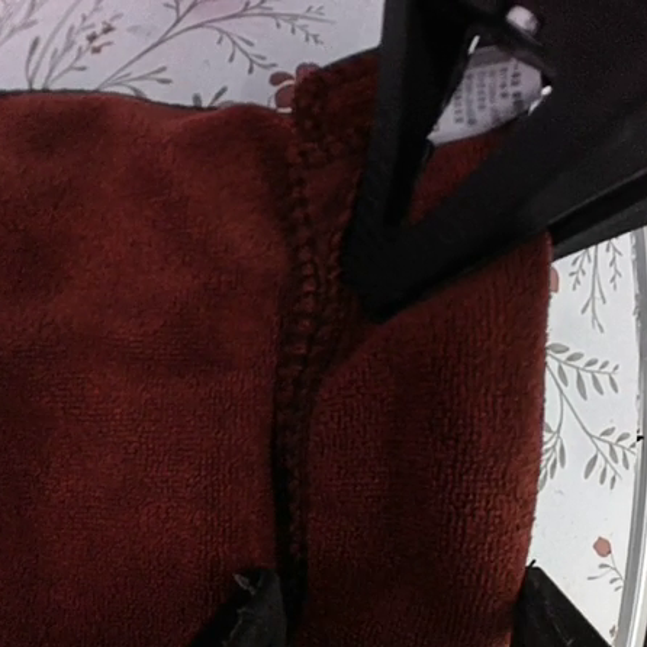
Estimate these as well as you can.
For a narrow frame that holds only half the photo, right or left, which half should go in so the part of the rust-red towel near column 176, row 412 is included?
A: right
B: left
Answer:
B: left
Suppose a robot must pull the rust-red towel near column 176, row 412, not push it, so it lines up with the image centre. Which side of the rust-red towel near column 176, row 412 should the gripper hold, right or left?
A: left
B: right
Answer:
B: right
